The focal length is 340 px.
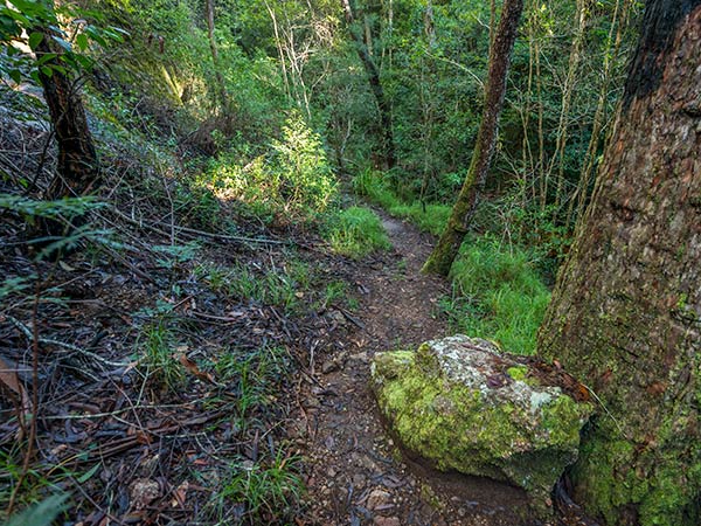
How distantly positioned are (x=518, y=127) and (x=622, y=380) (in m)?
8.06

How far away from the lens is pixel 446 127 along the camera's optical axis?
795cm

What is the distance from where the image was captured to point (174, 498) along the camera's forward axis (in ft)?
4.96

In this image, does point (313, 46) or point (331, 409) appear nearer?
point (331, 409)

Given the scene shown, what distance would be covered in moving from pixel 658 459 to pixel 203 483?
1.96 metres

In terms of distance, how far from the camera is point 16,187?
9.13 ft

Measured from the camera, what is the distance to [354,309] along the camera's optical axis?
135 inches

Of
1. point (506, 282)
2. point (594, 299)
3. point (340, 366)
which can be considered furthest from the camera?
point (506, 282)

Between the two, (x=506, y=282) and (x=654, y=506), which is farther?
(x=506, y=282)

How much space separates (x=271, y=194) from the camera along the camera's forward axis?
4.82 m

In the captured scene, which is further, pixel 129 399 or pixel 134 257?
pixel 134 257

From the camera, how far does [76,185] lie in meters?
2.65

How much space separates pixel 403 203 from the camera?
8721 millimetres

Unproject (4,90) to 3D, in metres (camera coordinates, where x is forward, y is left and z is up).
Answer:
(3.03, 2.75, 1.38)

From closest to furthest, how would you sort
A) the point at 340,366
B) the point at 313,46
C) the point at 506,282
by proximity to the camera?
the point at 340,366, the point at 506,282, the point at 313,46

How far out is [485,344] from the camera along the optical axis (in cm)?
205

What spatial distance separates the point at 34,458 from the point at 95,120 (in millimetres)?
3939

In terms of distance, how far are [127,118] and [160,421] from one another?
187 inches

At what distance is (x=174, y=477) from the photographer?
1587 millimetres

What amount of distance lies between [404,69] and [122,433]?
30.7 feet

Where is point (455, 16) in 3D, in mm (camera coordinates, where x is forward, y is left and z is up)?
(7758, -2475, 5738)

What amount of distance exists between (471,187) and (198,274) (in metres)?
3.18

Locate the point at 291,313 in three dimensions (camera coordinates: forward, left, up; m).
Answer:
(2.99, 0.48, -0.43)
